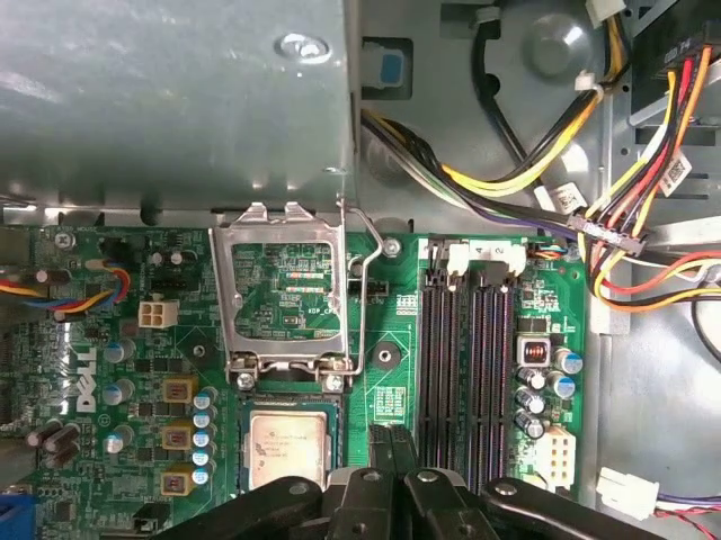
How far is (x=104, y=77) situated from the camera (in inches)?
2.26

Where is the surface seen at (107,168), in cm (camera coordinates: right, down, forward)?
(-6.4, -2.7, 11.2)

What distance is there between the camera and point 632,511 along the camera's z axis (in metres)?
0.175

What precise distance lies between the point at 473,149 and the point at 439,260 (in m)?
0.055

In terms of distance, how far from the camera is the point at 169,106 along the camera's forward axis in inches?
2.66

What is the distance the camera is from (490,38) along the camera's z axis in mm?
187

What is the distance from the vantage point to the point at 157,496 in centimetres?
18.0

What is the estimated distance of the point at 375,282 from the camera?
0.576 ft

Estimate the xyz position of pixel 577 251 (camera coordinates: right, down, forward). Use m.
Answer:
(0.086, -0.010, 0.175)

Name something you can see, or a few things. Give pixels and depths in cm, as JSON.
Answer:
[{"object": "cpu", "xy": [291, 448], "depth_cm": 17.3}, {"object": "green motherboard", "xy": [395, 371], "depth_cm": 18.0}]

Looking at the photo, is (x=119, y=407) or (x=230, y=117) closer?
(x=230, y=117)

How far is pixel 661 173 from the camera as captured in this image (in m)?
0.135

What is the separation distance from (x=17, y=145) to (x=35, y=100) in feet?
0.113

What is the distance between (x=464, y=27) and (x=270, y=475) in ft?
0.657

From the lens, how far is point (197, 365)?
0.589 feet

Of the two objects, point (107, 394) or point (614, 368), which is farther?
point (614, 368)

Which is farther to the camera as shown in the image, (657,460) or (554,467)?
(657,460)

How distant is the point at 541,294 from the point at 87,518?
206mm
